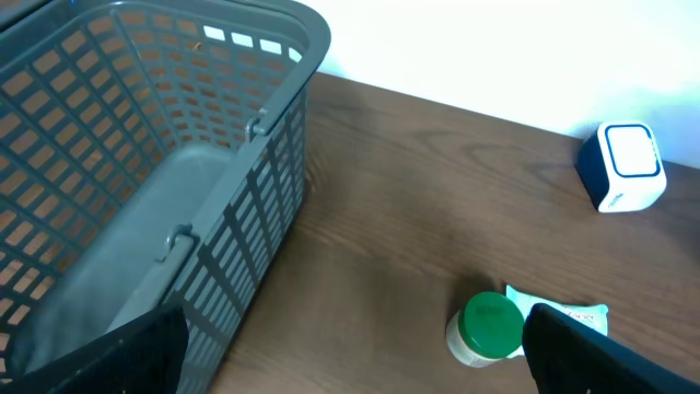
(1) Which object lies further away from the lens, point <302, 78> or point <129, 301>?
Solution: Point <302, 78>.
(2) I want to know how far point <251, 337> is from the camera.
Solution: 17.4 inches.
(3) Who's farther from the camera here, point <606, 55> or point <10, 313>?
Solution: Point <606, 55>.
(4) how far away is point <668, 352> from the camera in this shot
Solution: 17.4 inches.
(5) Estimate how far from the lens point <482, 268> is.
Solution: 19.6 inches.
